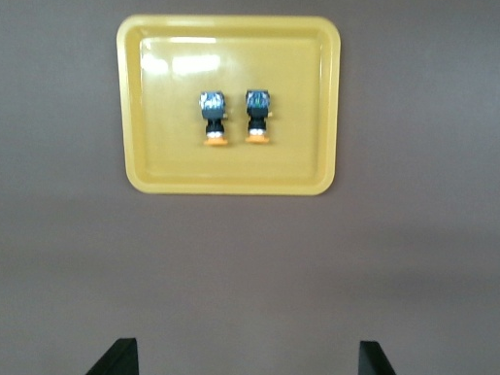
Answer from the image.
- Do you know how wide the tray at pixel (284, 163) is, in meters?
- About 0.33 m.
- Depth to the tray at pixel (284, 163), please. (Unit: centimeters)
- Its depth is about 62 cm.
